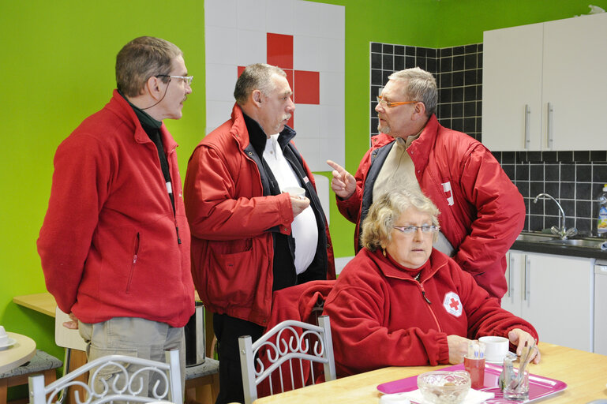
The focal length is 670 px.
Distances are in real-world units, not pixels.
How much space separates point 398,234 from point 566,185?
2.77 m

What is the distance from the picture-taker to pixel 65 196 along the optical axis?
6.34 feet

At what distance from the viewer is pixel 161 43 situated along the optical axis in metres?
2.15

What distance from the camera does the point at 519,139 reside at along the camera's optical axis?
446 centimetres

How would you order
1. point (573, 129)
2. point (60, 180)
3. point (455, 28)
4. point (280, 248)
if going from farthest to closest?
point (455, 28) > point (573, 129) > point (280, 248) > point (60, 180)

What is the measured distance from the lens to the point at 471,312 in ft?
7.64

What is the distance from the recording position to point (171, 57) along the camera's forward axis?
2.14m

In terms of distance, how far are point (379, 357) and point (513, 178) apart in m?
3.25

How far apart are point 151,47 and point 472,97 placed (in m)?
3.48

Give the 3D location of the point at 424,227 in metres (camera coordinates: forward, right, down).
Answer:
(2.31, 0.42, 0.09)

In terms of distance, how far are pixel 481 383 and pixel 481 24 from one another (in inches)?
149

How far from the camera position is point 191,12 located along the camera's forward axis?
3.86 m

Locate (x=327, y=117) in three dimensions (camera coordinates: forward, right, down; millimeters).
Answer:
(4598, 169, -580)

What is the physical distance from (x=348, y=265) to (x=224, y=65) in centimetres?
210

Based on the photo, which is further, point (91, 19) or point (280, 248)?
point (91, 19)

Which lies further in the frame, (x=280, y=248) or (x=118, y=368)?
(x=280, y=248)

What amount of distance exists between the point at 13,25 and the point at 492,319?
2.62 metres

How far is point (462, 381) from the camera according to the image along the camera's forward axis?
1679mm

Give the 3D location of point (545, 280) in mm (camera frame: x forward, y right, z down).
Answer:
(4148, 1504, 489)

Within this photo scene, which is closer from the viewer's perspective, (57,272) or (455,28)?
(57,272)

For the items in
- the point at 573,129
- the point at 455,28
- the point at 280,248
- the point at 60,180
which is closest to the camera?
the point at 60,180

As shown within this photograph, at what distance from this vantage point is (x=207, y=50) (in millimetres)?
3945

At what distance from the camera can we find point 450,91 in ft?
17.1
